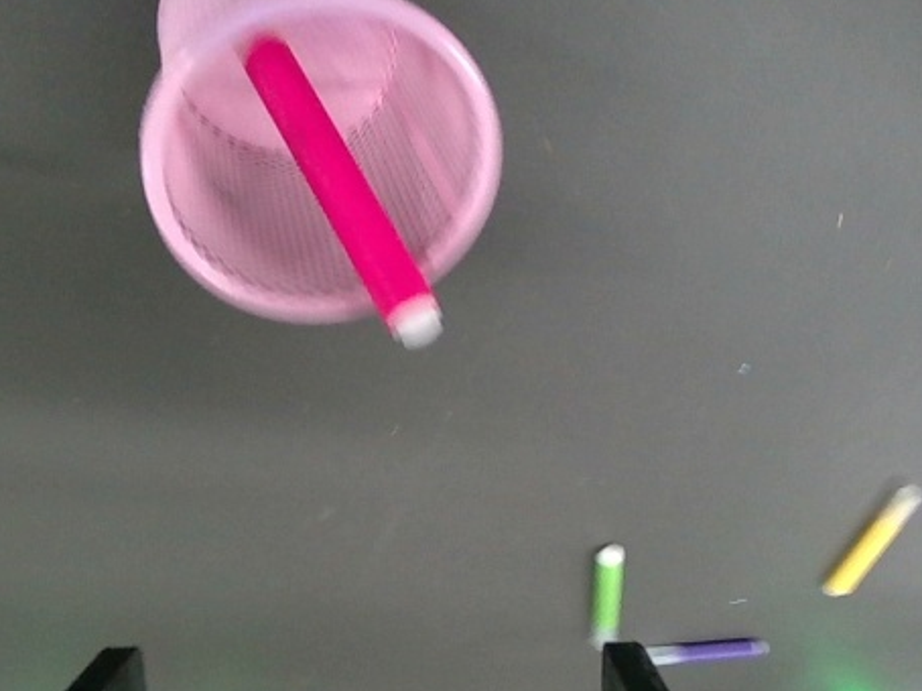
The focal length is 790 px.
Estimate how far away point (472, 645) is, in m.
0.584
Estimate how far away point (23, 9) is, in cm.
23.8
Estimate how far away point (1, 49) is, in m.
0.243
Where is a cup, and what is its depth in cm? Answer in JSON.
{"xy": [208, 248], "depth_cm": 21.4}
